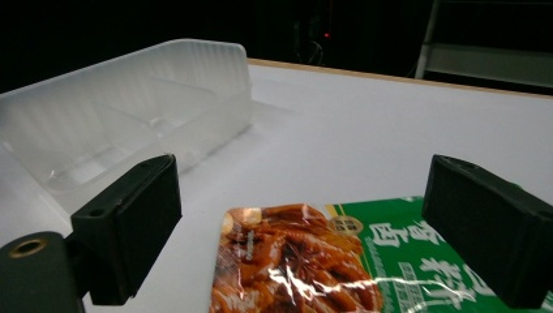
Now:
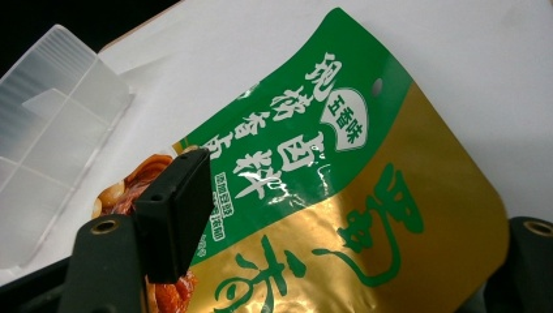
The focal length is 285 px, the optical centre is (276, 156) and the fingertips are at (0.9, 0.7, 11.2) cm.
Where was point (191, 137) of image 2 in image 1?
[347, 208]
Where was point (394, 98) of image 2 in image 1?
out of view
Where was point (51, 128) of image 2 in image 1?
[193, 121]
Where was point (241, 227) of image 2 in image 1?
out of view
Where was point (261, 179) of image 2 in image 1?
[454, 289]
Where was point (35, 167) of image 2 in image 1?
[166, 146]
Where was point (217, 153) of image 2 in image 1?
[394, 241]
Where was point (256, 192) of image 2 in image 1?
[450, 300]
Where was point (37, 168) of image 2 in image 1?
[166, 148]
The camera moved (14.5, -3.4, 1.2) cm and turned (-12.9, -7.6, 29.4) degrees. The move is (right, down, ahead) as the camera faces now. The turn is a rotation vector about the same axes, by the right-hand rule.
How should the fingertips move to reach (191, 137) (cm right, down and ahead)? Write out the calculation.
Match in image 1: (347, 208)
Lens distortion: small
With the camera's turn undone = (347, 208) rotated by (12.9, 7.6, -29.4) degrees = (388, 94)
Parallax in x = 388 − 191 = 197 px
Pixels from centre = 388 − 276 = 112 px
Depth = (focal length × move right − pixels from centre × move ahead) ÷ parallax = (285 × 14.5 − 112 × 1.2) ÷ 197 = (4132.5 − 134.4) ÷ 197 = 3998.1 ÷ 197 = 20.3 cm
Right of the camera = (x − centre x) × depth ÷ focal length = (191 − 276) × 20.3 ÷ 285 = -6.1 cm
Down from the camera = (y − centre y) × depth ÷ focal length = (137 − 156) × 20.3 ÷ 285 = -1.4 cm
Offset = (right, down, depth) − fingertips = (-6.1, -1.4, 20.3) − (0.9, 0.7, 11.2) = (-7.0, -2.1, 9.1) cm
Between the fingers? no
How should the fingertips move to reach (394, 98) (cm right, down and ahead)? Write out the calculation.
Match in image 1: out of view, so can't triangulate
Estimated depth ≈ 12.4 cm
Right of the camera = (x − centre x) × depth ÷ focal length = (394 − 276) × 12.4 ÷ 285 = 5.1 cm
Down from the camera = (y − centre y) × depth ÷ focal length = (98 − 156) × 12.4 ÷ 285 = -2.5 cm
Offset = (right, down, depth) − fingertips = (5.1, -2.5, 12.4) − (0.9, 0.7, 11.2) = (4.2, -3.2, 1.2) cm
Between the fingers? no
